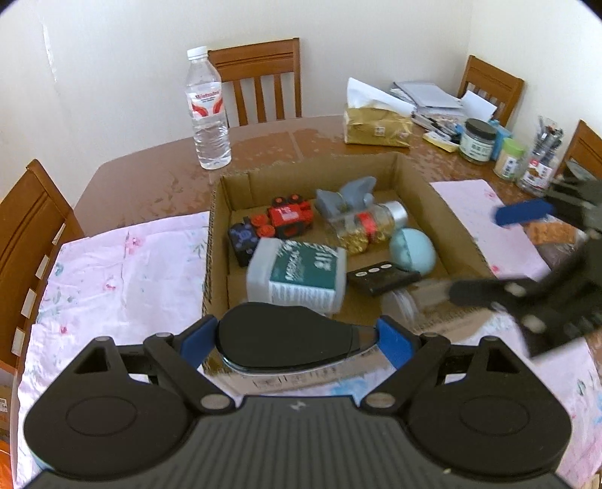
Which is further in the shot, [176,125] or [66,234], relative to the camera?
[176,125]

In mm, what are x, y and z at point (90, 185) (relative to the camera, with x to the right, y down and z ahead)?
(-470, -152, 493)

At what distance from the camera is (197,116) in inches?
15.42

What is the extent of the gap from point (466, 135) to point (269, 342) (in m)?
0.55

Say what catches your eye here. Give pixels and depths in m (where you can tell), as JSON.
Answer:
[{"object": "medical bottle", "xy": [301, 275], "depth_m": 0.231}, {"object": "gold tissue pack", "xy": [376, 126], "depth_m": 0.470}, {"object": "red toy train", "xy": [289, 218], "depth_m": 0.314}, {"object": "cardboard box", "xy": [215, 241], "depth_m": 0.266}, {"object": "black timer", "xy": [382, 277], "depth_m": 0.250}, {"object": "water bottle", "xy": [207, 109]}]

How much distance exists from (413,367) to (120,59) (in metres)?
1.37

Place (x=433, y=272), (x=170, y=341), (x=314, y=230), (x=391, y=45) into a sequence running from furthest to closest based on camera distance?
(x=391, y=45) → (x=314, y=230) → (x=433, y=272) → (x=170, y=341)

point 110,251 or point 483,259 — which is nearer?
point 483,259

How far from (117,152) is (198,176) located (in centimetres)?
102.6

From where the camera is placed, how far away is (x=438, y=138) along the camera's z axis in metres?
0.51

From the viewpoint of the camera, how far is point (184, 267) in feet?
1.06

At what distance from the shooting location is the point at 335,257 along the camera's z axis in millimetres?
249

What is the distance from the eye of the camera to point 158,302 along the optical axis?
29.2 cm

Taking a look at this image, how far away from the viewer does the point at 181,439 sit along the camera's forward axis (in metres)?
0.04

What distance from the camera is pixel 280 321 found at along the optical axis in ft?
0.46

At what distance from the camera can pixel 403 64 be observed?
3.520ft

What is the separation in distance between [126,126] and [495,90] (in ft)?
5.69

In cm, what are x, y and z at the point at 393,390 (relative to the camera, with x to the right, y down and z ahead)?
(2.5, 3.6, 6.3)
